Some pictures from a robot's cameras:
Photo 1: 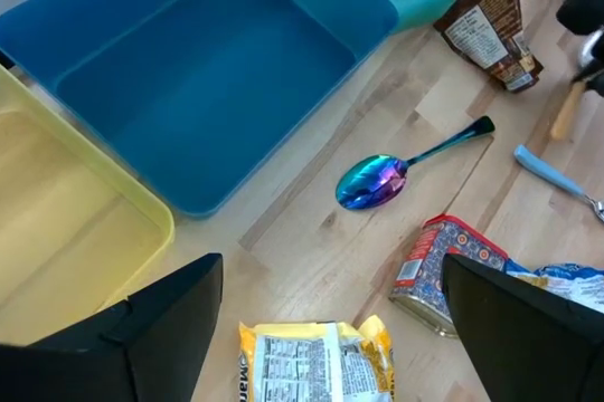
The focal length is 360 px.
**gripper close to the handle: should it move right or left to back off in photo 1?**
left

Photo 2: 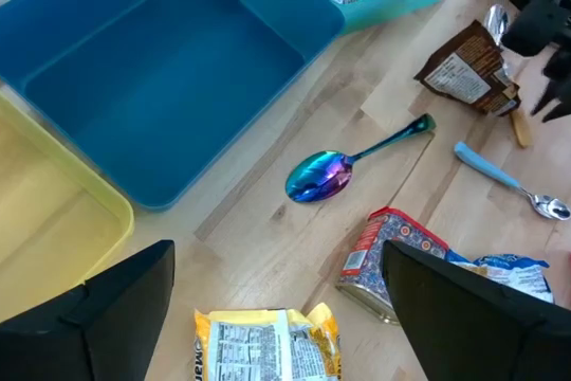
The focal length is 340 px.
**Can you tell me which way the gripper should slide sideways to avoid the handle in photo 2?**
left

